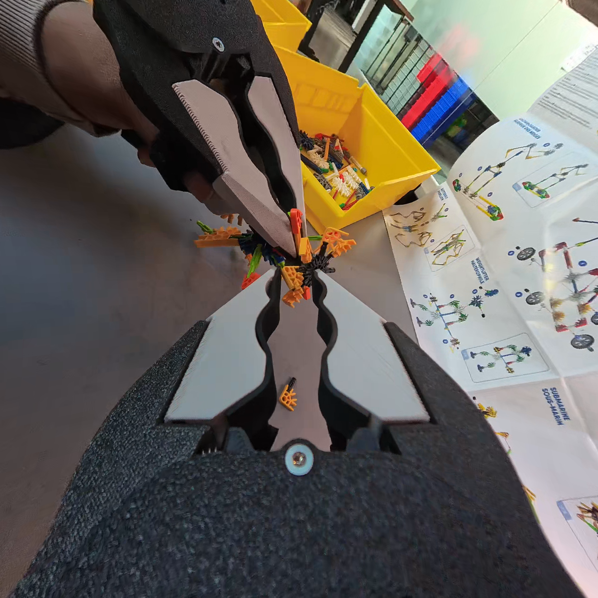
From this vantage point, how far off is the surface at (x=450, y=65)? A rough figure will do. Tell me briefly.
Its depth is about 355 centimeters.
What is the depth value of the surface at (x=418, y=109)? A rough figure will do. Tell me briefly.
Depth: 415 centimeters.
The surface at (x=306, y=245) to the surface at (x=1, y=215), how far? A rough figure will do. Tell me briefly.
About 20 centimeters.
